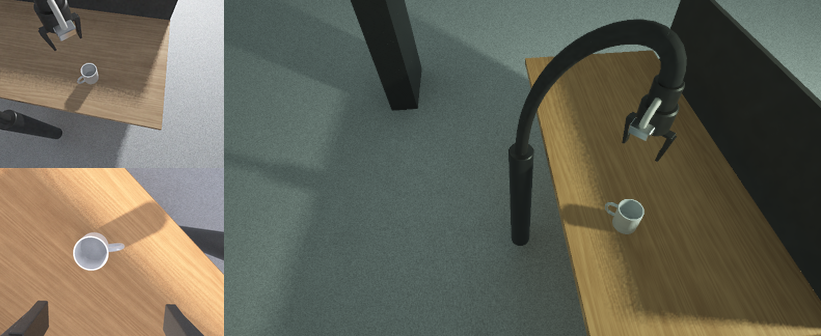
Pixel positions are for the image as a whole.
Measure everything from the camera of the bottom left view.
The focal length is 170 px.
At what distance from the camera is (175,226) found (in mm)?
416

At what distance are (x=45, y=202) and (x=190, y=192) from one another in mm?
889

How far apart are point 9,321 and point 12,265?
0.162 metres

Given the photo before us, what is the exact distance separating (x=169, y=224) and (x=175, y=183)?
69.4cm

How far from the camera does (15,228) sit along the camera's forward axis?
41.1 cm

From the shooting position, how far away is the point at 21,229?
41.2 cm

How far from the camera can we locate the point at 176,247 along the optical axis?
428mm

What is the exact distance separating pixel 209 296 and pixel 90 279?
0.324 meters

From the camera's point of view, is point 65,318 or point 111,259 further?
point 65,318

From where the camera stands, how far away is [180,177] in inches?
38.36

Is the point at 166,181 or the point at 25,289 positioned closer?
the point at 25,289

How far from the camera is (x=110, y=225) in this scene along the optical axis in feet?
1.357

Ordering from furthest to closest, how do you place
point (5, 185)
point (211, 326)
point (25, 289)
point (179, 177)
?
point (179, 177) > point (211, 326) > point (25, 289) > point (5, 185)

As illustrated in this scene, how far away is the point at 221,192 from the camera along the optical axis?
3.267 ft

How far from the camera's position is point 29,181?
390mm

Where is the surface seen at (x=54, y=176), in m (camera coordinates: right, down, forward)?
(-0.133, -0.173, 0.388)

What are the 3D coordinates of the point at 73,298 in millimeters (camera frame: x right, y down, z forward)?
(-104, 124, 453)

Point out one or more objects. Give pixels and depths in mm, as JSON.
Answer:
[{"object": "mug", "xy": [94, 250], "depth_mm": 422}]
